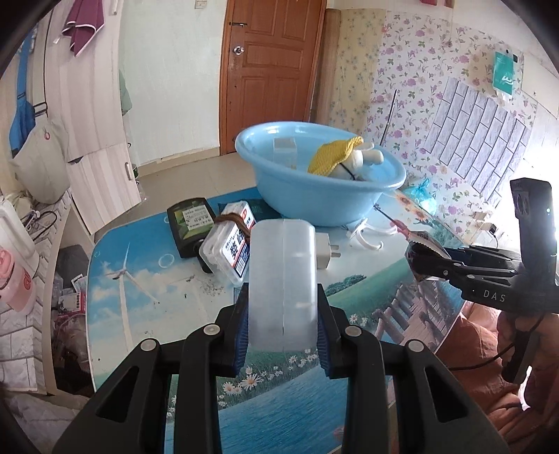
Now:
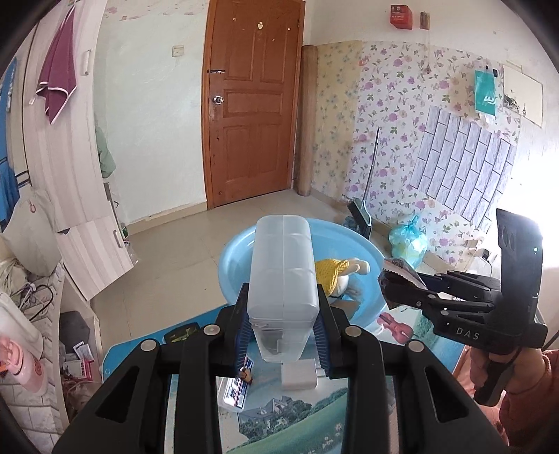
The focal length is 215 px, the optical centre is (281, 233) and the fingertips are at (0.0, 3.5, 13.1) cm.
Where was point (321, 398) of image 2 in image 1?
[333, 281]
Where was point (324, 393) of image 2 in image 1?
[337, 277]
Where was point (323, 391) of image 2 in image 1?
[335, 274]
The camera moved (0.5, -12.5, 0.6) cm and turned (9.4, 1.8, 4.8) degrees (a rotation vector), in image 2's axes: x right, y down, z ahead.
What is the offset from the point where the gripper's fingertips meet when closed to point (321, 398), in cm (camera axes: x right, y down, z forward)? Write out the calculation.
Same point in image 1: (333, 281)
Lens distortion: too large to triangulate
Depth by eye ~ 21.0 cm
Right of the camera ~ 5.1 cm
Down from the camera ~ 20.8 cm
From the fingertips = (right, down, depth) - fingertips = (5.1, 20.8, 21.0) - (0.0, 3.5, 13.1) = (5.1, 17.3, 7.9) cm
Is that point where the fingertips would close? no
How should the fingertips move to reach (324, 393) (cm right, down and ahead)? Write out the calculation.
Same point in image 1: (337, 277)
Lens distortion: too large to triangulate
Depth by eye ~ 21.6 cm
Right of the camera ~ 5.6 cm
Down from the camera ~ 20.5 cm
From the fingertips = (right, down, depth) - fingertips = (5.6, 20.5, 21.6) - (0.0, 3.5, 13.1) = (5.6, 17.0, 8.5) cm
Is that point where the fingertips would close? no
